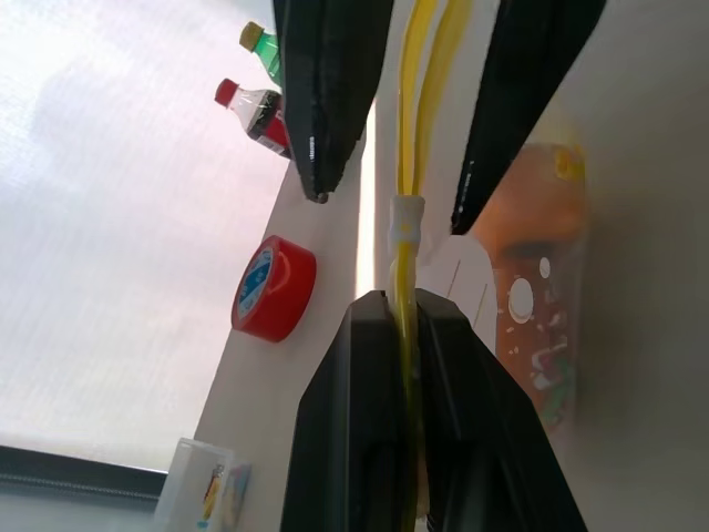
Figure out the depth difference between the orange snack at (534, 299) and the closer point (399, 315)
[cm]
9.5 centimeters

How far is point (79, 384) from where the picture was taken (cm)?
74.2 centimeters

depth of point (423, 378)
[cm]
7.2 centimeters

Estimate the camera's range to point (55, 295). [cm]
72.6 centimeters

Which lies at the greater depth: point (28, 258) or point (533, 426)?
point (28, 258)

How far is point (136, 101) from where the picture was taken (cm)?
79.6 centimeters

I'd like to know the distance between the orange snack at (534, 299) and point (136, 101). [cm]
84.3 centimeters

